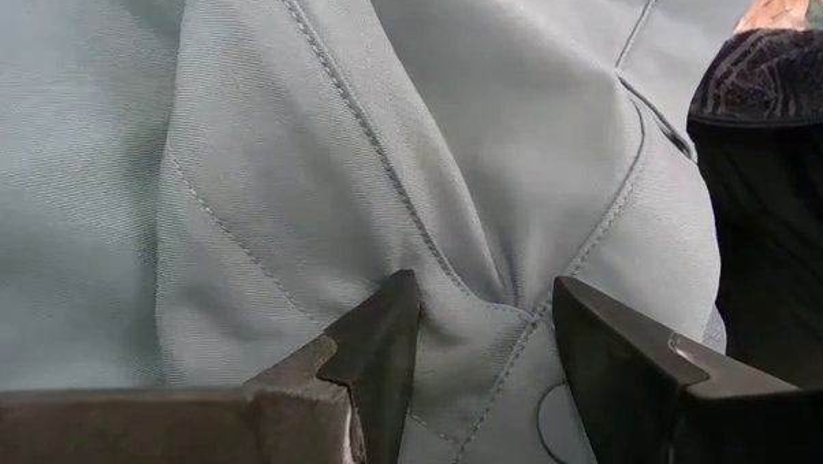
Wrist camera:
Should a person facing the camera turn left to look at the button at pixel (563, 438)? yes
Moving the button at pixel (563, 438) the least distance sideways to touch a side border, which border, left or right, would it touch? right
